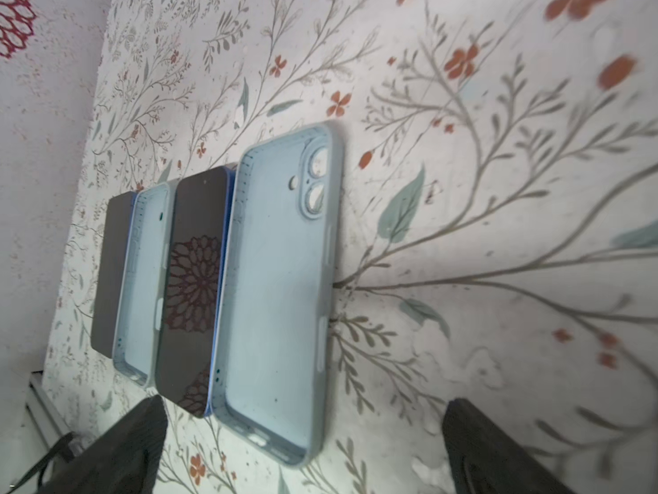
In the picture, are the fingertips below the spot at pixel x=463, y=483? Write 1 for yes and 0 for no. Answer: 0.
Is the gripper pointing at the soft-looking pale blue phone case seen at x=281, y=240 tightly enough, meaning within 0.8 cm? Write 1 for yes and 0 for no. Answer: 0
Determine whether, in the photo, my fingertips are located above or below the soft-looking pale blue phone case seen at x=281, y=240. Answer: In the photo, the fingertips are below the soft-looking pale blue phone case seen at x=281, y=240.
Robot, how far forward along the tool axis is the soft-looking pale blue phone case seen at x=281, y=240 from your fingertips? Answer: 0.087 m more.
